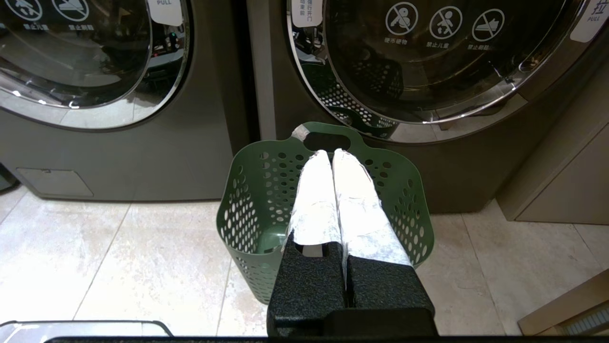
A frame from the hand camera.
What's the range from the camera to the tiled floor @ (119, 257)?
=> It's 80.6 centimetres away.
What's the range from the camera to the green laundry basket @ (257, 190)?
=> It's 74.4 centimetres away.
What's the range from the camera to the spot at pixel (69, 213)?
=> It's 89.1 centimetres away.
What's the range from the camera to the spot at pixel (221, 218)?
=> It's 55.2 centimetres away.
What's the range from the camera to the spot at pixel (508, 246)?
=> It's 87.8 centimetres away.
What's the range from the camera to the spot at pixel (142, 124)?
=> It's 69.9 centimetres away.
